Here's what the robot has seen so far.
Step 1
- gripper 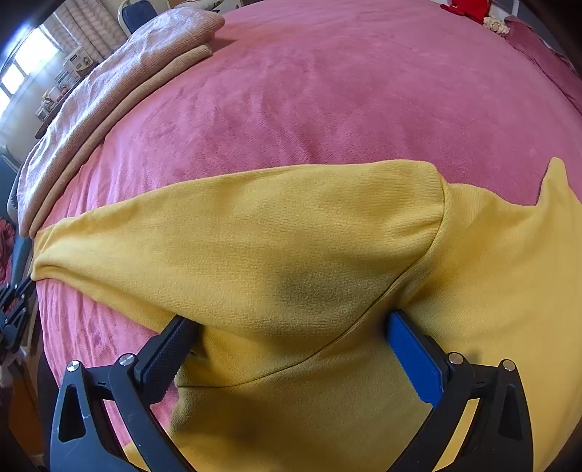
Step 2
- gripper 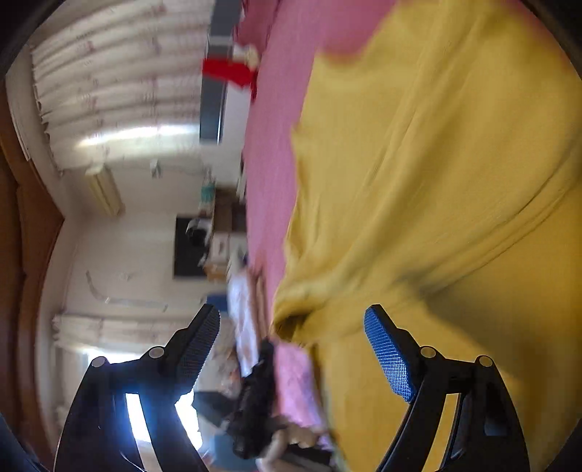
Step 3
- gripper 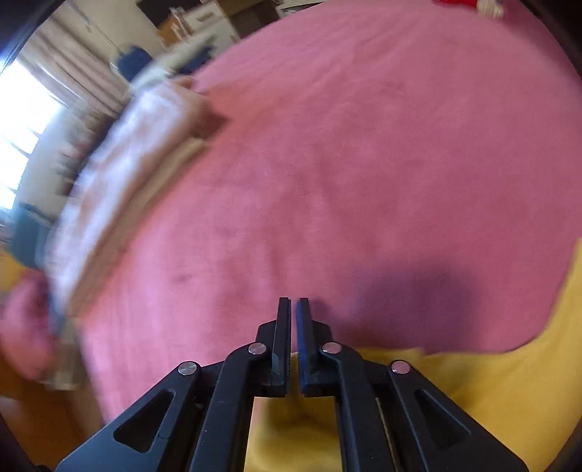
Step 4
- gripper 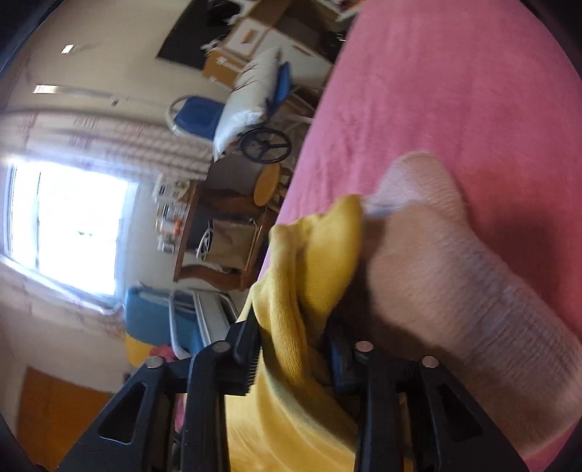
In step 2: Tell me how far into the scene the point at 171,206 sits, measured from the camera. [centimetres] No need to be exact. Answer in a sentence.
In camera coordinates, the point at 171,206 has a depth of 241 centimeters.
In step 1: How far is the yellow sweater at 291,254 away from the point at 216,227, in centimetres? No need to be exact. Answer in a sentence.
Going straight from the yellow sweater at 291,254 to the point at 216,227 covers 4 centimeters.
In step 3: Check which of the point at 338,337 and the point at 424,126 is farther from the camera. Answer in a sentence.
As for the point at 338,337 and the point at 424,126, the farther away is the point at 424,126.
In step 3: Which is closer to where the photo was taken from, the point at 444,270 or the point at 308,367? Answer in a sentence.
Comparing how far the point at 444,270 and the point at 308,367 are from the camera, the nearer is the point at 308,367.
